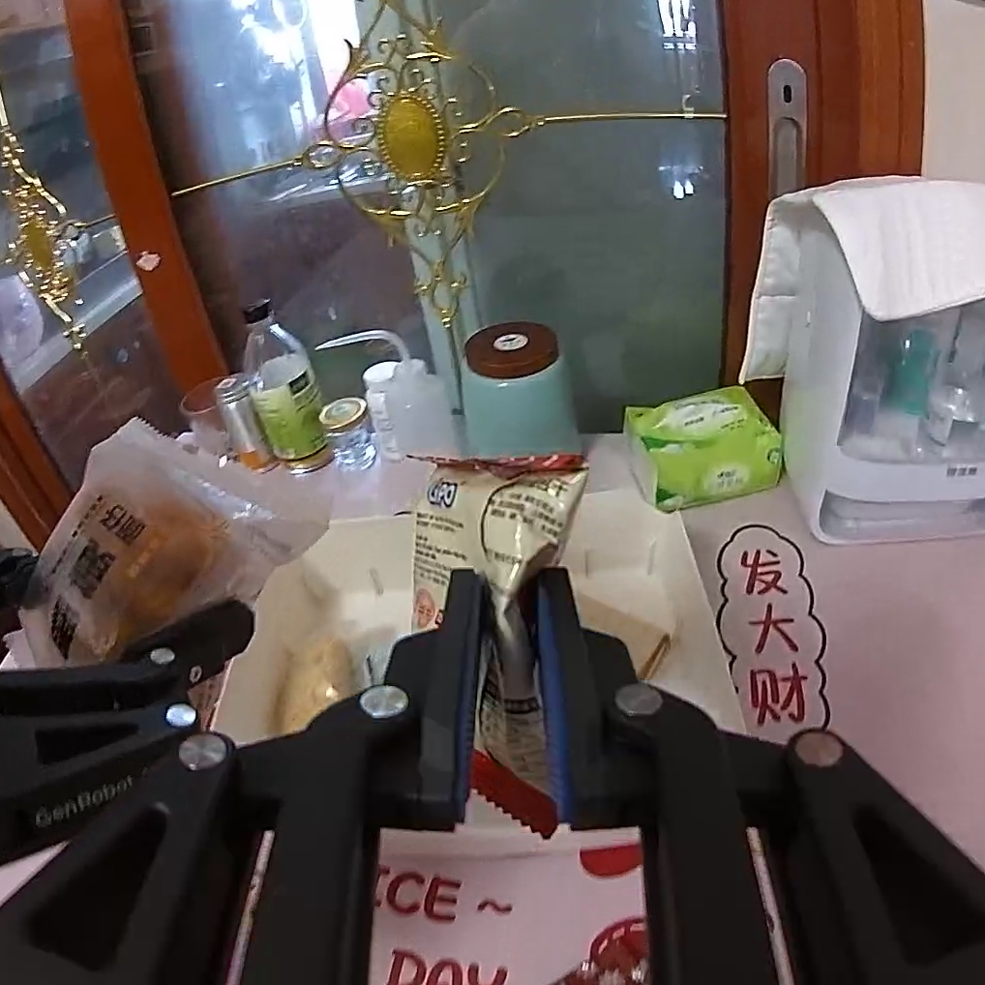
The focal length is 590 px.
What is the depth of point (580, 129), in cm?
48.1
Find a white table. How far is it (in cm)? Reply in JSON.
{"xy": [939, 636], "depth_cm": 35.6}
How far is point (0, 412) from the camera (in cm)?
89.7
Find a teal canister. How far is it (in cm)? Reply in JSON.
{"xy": [514, 395], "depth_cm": 51.4}
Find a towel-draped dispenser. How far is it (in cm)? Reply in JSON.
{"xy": [939, 384], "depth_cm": 36.0}
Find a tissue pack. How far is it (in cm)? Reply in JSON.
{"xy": [702, 447], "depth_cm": 49.4}
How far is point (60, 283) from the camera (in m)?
0.698
